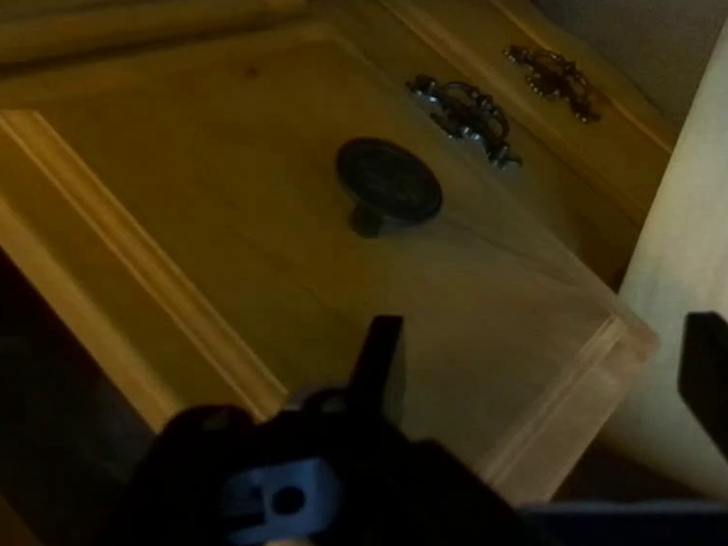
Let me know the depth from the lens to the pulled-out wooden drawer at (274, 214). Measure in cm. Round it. 21
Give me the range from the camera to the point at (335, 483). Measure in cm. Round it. 12
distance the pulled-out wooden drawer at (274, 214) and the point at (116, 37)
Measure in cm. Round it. 8
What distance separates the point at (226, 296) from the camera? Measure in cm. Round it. 18
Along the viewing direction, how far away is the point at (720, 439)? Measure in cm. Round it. 14
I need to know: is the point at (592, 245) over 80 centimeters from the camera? No
